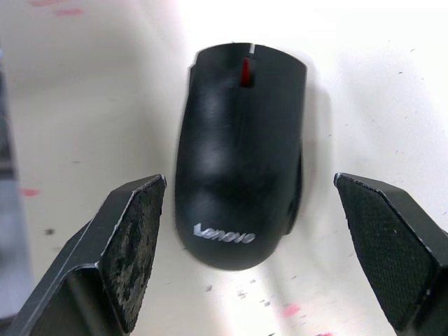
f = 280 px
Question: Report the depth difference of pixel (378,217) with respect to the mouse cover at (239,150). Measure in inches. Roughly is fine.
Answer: -2 inches

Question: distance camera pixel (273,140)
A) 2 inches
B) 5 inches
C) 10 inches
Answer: B)

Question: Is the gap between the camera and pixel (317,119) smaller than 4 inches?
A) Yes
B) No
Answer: B)

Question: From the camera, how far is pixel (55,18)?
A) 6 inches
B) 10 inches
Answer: A)

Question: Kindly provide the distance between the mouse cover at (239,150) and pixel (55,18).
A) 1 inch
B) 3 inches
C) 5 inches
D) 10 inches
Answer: C)

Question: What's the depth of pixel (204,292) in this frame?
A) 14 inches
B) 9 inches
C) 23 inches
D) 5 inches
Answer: D)

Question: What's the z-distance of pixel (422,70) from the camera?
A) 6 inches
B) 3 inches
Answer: A)

